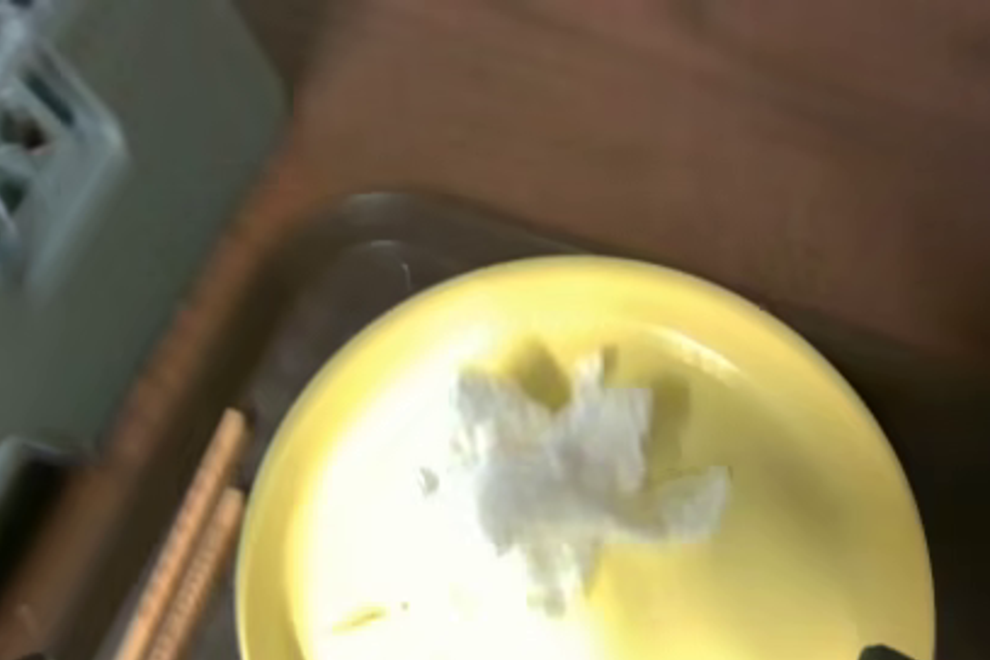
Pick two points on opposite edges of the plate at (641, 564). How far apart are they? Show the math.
Physical size ≈ 18.7 cm
Edges: (239, 564), (928, 564)
Size in the image = 928 - 239 = 689 px
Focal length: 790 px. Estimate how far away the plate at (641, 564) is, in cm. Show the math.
Depth = focal length * physical size / size in the image = 790 * 18.7 / 689 = 21.4 cm
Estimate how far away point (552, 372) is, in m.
0.24
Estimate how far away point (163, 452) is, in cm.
27.4
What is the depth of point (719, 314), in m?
0.22
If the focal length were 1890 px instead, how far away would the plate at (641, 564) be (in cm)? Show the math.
Depth = focal length * physical size / size in the image = 1890 * 18.7 / 689 = 51.3 cm
